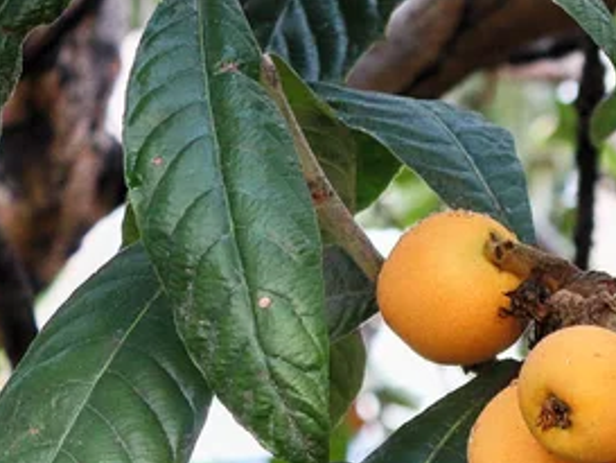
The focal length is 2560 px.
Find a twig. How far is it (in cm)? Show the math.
Location: (323, 188)
Opposite edges: (262, 59), (373, 281)
Size in pixels = √((373 - 262)² + (281 - 59)²) = 248 px
Real size ≈ 6.3 cm
Distance from the camera = focal length × real size / size in pixels = 2560 × 6.3 / 248 = 65.0 cm
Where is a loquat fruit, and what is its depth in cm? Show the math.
Location: (450, 290)
Opposite edges: (429, 215), (468, 364)
Size in pixels = √((468 - 429)² + (364 - 215)²) = 154 px
Real size ≈ 3.6 cm
Distance from the camera = focal length × real size / size in pixels = 2560 × 3.6 / 154 = 59.8 cm
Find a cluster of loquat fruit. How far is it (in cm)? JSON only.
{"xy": [567, 382], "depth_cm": 55.1}
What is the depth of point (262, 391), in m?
0.567
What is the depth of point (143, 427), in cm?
60.9
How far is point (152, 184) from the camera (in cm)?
58.4
